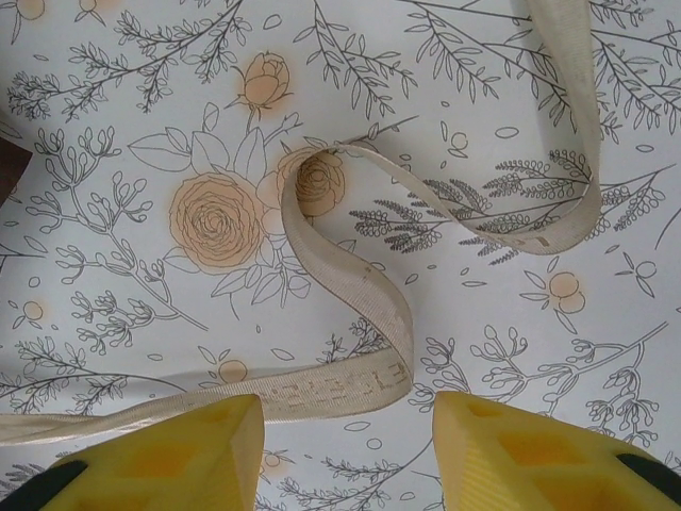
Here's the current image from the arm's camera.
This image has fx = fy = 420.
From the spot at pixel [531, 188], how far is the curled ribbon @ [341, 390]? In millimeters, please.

approx 110 millimetres

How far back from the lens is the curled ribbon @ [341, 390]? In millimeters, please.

Approximately 176 millimetres.

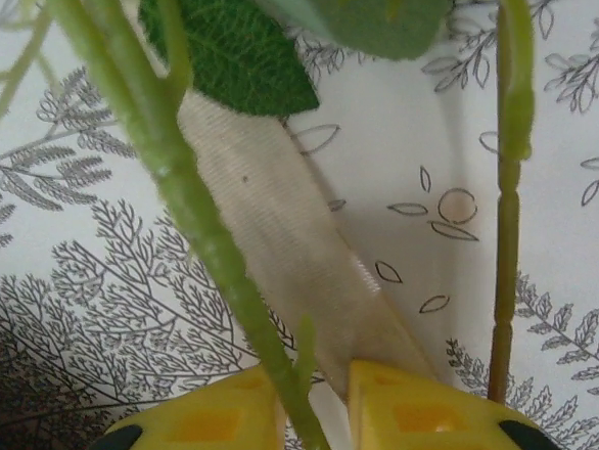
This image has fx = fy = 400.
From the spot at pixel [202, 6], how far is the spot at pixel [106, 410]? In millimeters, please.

approx 101 millimetres

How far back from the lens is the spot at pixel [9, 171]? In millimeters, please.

Approximately 92 millimetres.

